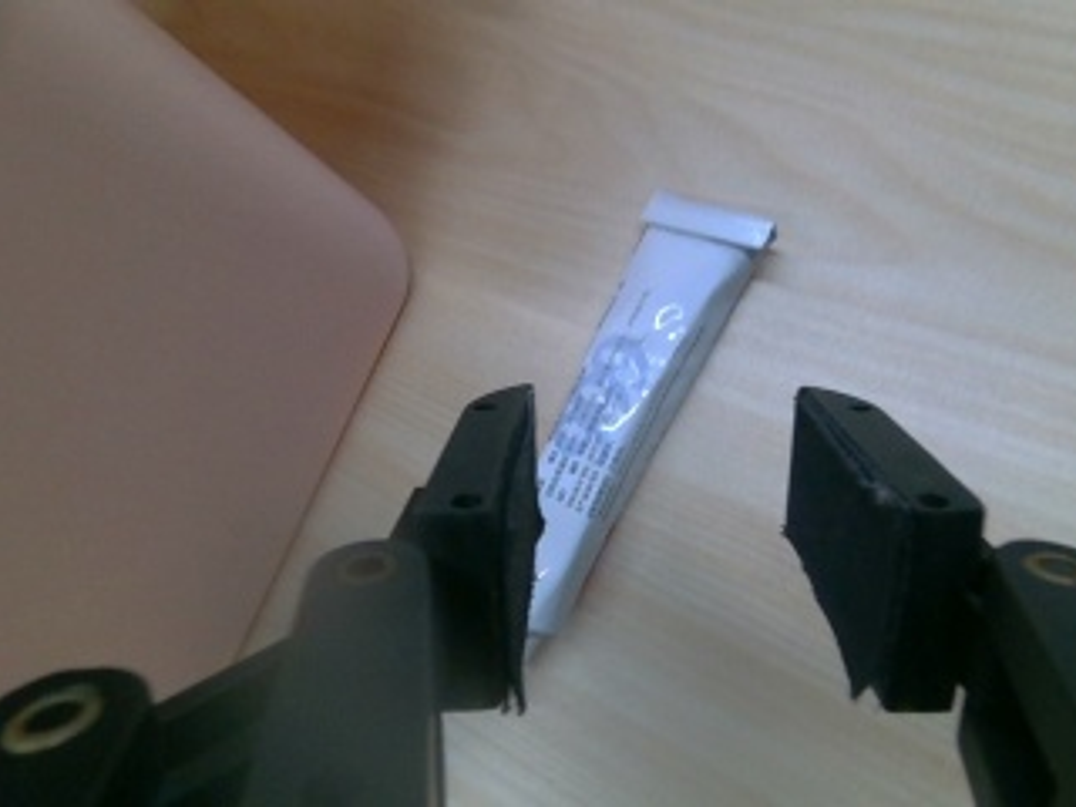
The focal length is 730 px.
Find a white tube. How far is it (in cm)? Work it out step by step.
Position in the image: (694, 260)
Edge pixels: (572, 396), (657, 442)
Size in the image = √((657 - 572)² + (442 - 396)²) = 97 px
Physical size ≈ 2.4 cm
Depth = focal length × physical size / size in the image = 730 × 2.4 / 97 = 18.1 cm
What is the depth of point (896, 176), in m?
0.181
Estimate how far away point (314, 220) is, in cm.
16.3
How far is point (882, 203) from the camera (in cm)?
18.1
